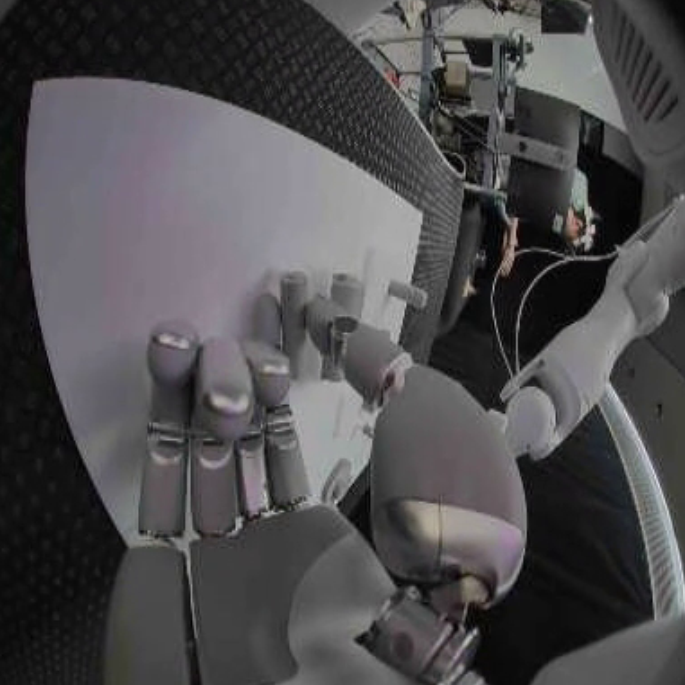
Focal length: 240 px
The distance between the lens and pixel <204, 162> is 0.09 m.
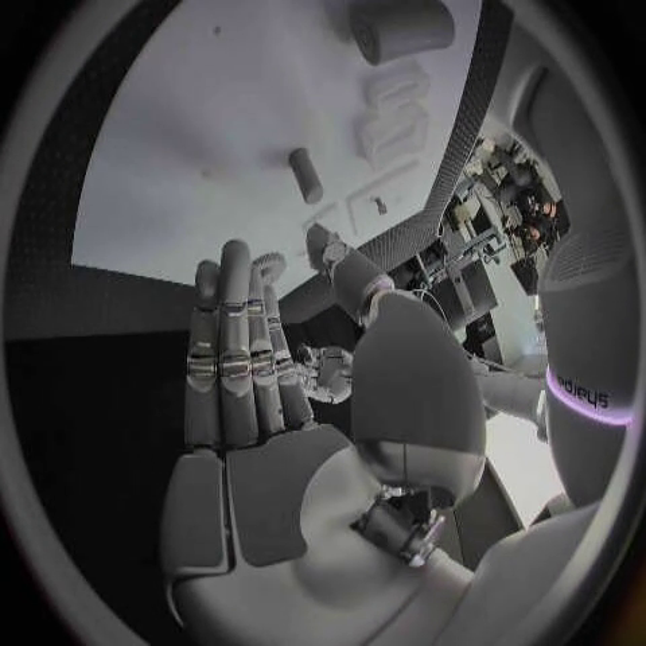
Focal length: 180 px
The distance between the lens and the peg at <306, 174> is 0.12 m.
